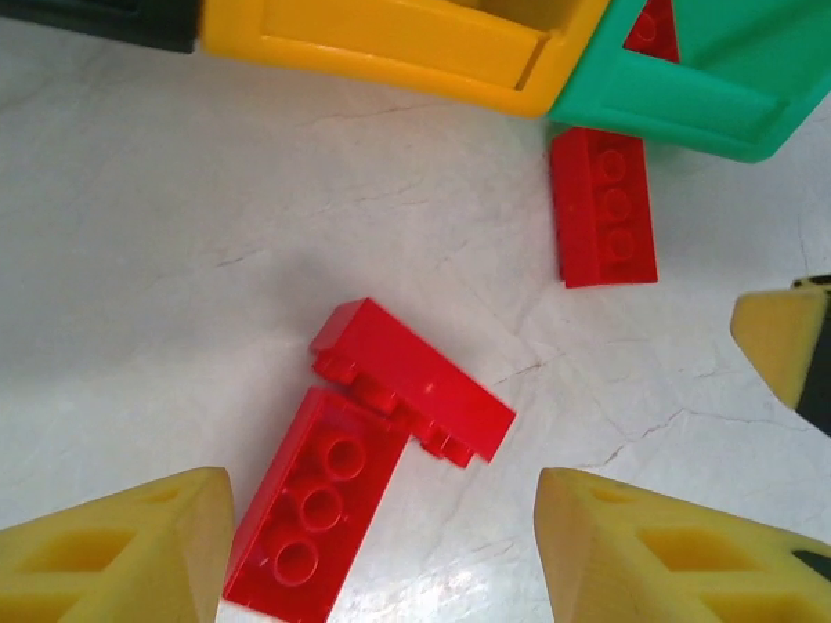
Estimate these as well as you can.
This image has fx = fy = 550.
How far are the fingers' ends from the green container at (752, 73)?
Options: 13.4 centimeters | 3.6 centimeters | 25.7 centimeters | 7.0 centimeters
Answer: 25.7 centimeters
By how much should the gripper move forward to bring its tips level with the wider red lego at (599, 167)?
Options: 8.6 centimeters | 24.3 centimeters | 14.5 centimeters
Answer: 14.5 centimeters
Relative to my fingertips, how far to the side is the wider red lego at (599, 167)?
Options: right by 8.6 centimeters | left by 8.6 centimeters
Answer: right by 8.6 centimeters
The wider red lego at (599, 167) relative to the end effector axis, up/down, as seen from the wrist camera?
Options: up by 2.3 centimeters | down by 2.3 centimeters
Answer: up by 2.3 centimeters
